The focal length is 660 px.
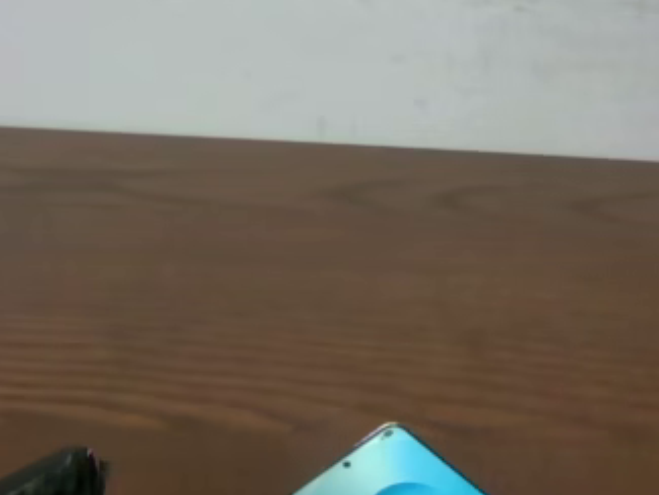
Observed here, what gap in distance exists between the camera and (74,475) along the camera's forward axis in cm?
9.1

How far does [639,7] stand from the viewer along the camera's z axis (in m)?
0.528

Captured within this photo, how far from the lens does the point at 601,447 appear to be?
30.6 cm

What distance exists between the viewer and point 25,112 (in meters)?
0.628

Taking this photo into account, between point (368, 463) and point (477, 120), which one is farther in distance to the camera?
point (477, 120)

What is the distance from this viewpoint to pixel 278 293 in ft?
1.373

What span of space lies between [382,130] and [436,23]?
10.7 centimetres

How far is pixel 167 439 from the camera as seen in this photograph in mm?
320

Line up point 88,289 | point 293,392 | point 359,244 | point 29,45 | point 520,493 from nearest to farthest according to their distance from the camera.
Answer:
point 520,493 < point 293,392 < point 88,289 < point 359,244 < point 29,45

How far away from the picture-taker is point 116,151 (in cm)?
60.0

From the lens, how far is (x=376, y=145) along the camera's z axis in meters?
0.614

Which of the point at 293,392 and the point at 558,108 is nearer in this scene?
the point at 293,392

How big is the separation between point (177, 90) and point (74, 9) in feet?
0.329

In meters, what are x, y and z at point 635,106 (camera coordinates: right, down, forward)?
(0.280, -0.129, 0.572)

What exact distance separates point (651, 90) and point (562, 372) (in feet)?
1.112

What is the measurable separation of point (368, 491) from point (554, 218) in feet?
0.993

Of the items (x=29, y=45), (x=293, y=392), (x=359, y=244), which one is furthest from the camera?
(x=29, y=45)

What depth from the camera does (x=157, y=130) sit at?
2.054 feet

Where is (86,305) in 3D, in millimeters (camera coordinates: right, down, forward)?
(-141, 34, 410)

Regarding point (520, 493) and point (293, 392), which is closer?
point (520, 493)

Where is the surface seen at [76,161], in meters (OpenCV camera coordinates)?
(-0.207, -0.071, 0.579)

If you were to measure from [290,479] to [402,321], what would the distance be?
0.419 feet

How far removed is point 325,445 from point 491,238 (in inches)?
8.86
